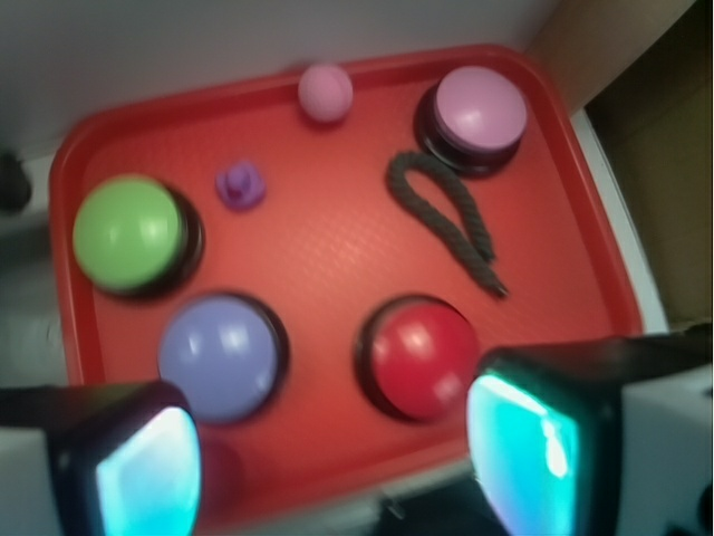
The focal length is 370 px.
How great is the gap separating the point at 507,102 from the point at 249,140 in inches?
7.68

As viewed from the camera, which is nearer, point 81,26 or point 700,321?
point 81,26

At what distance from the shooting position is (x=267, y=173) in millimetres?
273

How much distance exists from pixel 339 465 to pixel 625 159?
34.4 cm

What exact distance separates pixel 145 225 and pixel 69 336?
0.294 ft

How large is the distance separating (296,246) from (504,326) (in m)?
0.165

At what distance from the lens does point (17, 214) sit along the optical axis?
0.816 feet

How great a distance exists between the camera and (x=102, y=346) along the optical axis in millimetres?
239

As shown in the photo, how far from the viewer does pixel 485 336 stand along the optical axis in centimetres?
26.8

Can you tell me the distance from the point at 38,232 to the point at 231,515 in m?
0.235

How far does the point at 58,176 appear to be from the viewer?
246 mm

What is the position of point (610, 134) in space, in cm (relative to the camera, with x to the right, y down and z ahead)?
(24.3, -12.4, 30.9)

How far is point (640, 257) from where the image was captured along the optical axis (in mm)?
298

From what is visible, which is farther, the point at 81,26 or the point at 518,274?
the point at 518,274

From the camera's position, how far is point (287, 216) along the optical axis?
0.881 ft

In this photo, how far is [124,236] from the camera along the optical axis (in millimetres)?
220

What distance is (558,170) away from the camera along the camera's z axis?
0.982 feet

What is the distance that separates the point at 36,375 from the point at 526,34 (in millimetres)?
455

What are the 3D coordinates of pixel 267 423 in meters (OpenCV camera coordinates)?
(-0.047, 0.099, 0.241)

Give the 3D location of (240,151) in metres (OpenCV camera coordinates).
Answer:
(-0.074, -0.092, 0.274)
